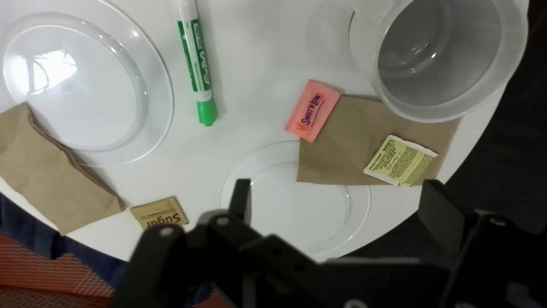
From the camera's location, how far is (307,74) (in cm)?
30.9

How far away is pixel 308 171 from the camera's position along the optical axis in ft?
1.196

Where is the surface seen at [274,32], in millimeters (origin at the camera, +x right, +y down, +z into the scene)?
(-1, -112, 288)

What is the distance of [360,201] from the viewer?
15.48 inches

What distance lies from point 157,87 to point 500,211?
1561 mm

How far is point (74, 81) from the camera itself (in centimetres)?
30.5

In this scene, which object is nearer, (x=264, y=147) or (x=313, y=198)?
(x=264, y=147)

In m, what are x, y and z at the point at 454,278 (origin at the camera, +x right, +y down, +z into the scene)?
(0.044, 0.030, 0.077)

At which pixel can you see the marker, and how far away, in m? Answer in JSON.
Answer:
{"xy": [196, 55], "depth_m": 0.286}

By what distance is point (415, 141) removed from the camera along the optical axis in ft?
1.143

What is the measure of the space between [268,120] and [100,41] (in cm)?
17.3

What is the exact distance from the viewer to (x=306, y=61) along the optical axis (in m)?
0.302

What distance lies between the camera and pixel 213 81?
31.2 centimetres

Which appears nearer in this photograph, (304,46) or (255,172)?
(304,46)

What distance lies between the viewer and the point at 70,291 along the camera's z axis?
894 mm

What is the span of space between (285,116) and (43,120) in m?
0.252

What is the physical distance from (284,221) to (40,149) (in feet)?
0.957

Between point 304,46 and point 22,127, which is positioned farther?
point 22,127
